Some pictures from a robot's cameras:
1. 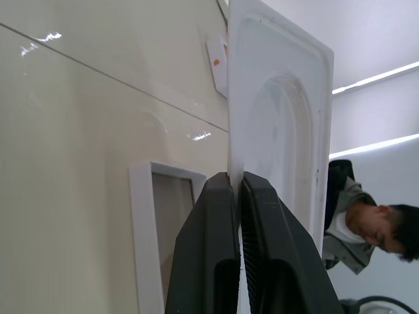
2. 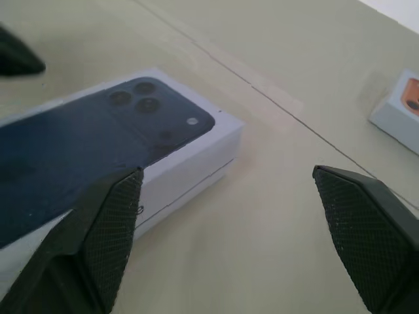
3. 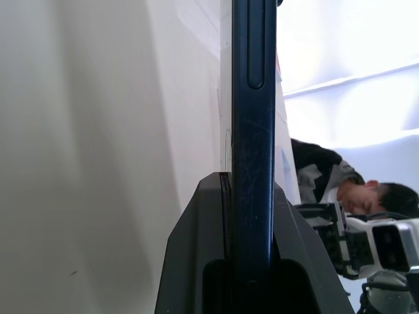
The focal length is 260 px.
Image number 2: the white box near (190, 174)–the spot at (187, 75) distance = 14.0 centimeters
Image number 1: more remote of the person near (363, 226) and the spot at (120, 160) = The person near (363, 226)
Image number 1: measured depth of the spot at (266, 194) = 7.6 centimeters
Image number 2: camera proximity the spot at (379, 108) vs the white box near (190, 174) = The white box near (190, 174)
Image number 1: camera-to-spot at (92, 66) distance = 20.7 centimeters
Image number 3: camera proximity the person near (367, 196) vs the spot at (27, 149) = The spot at (27, 149)
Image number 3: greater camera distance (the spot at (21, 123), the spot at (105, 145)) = The spot at (105, 145)
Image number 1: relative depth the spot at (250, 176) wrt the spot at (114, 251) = -8.8 centimeters
